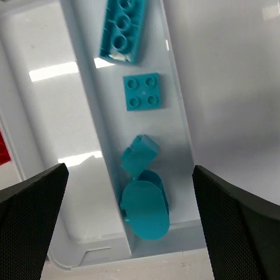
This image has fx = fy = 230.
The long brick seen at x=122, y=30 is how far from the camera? Roughly 0.191 m.
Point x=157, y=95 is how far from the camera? Roughly 0.207 m.
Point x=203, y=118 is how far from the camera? Roughly 0.226 m.
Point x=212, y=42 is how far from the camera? Roughly 0.210 m.
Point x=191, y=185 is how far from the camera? Roughly 0.239 m.
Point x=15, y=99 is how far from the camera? Roughly 0.228 m.
